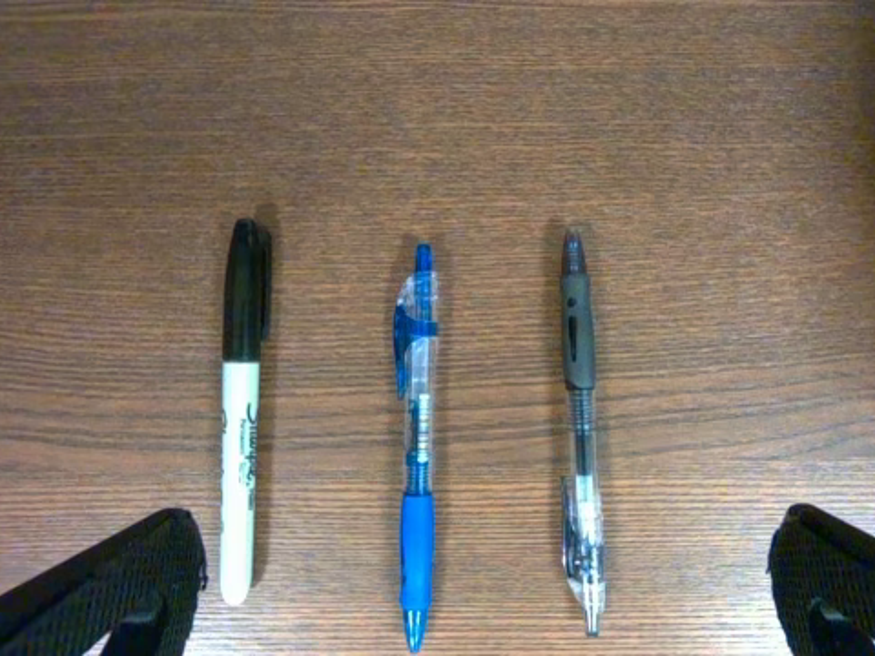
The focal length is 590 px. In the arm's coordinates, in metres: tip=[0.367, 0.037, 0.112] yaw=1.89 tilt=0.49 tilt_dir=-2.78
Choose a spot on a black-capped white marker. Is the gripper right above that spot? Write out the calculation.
Black-capped white marker: pixel (239, 405)
Spot straight below the gripper: (499, 435)
Offset right in the picture: about -0.089 m
Offset up in the picture: about 0.011 m
Picture right, in the arm's axes = (cos(yaw), sin(yaw)) = (cos(1.89), sin(1.89)) = (-0.314, 0.949)
Picture up, in the arm's axes = (-sin(yaw), cos(yaw)) = (-0.949, -0.314)
Move = offset right * picture right + offset up * picture up = -0.089 * (-0.314, 0.949) + 0.011 * (-0.949, -0.314) = (0.018, -0.088) m
New position = tip + move = (0.367, 0.037) + (0.018, -0.088) = (0.385, -0.051) m
Length of the move = sqrt(0.018^2 + (-0.088)^2) = 0.090 m
Lined up (within 0.02 m)? 0.090 >= 0.02, so no
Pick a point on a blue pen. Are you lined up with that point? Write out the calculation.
Blue pen: pixel (416, 438)
Spot straight below the gripper: (499, 435)
Offset right in the picture: about -0.028 m
Offset up in the picture: about 0.000 m
Picture right, in the arm's axes = (cos(yaw), sin(yaw)) = (cos(1.89), sin(1.89)) = (-0.314, 0.949)
Picture up, in the arm's axes = (-sin(yaw), cos(yaw)) = (-0.949, -0.314)
Move = offset right * picture right + offset up * picture up = -0.028 * (-0.314, 0.949) + 0.000 * (-0.949, -0.314) = (0.009, -0.027) m
New position = tip + move = (0.367, 0.037) + (0.009, -0.027) = (0.376, 0.010) m
Length of the move = sqrt(0.009^2 + (-0.027)^2) = 0.028 m
Lined up (within 0.02 m)? 0.028 >= 0.02, so no
